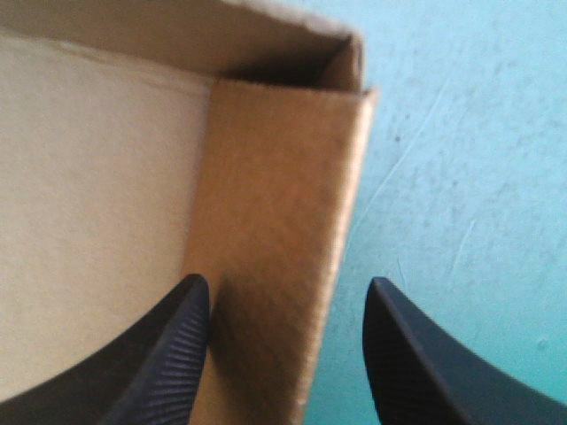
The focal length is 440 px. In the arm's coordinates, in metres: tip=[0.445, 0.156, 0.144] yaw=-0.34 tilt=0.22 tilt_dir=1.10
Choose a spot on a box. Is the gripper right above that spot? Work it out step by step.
Box: pixel (182, 137)
Where the gripper would land: (287, 306)
Gap right in the image ≈ -0.040 m
Gap up in the image ≈ 0.044 m
Image right, in the arm's axes = (cos(yaw), sin(yaw)) = (cos(-0.34), sin(-0.34)) = (0.943, -0.333)
Image up, in the arm's axes = (-sin(yaw), cos(yaw)) = (0.333, 0.943)
Move = gap right · image right + gap up · image up = -0.040 · (0.943, -0.333) + 0.044 · (0.333, 0.943) = (-0.023, 0.055) m
Target = tip + move = (0.445, 0.156) + (-0.023, 0.055) = (0.422, 0.211) m
Distance to move = √((-0.023)² + 0.055²) = 0.060 m
Lined up (within 0.02 m)? 0.060 ≥ 0.02, so no
